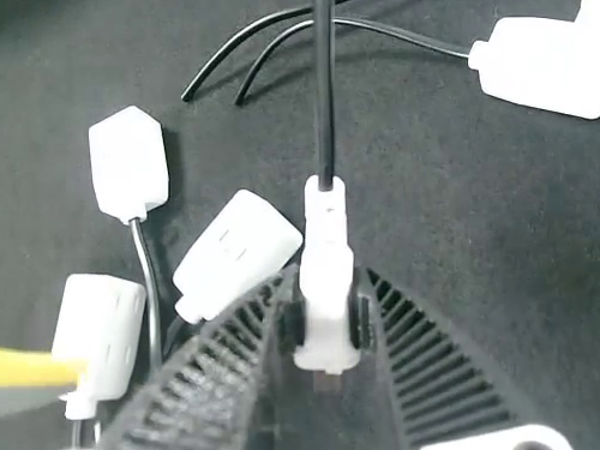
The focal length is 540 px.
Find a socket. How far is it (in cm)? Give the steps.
Position in the image: (238, 250)
Endpoints: (181, 317), (276, 211)
Size in the image = √((276 - 181)² + (317 - 211)²) = 142 px
Real size ≈ 5.7 cm
Distance from the camera = focal length · real size / size in the image = 540 · 5.7 / 142 = 21.7 cm
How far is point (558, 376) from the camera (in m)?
0.173
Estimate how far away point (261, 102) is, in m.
0.258
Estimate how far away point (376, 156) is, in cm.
22.5
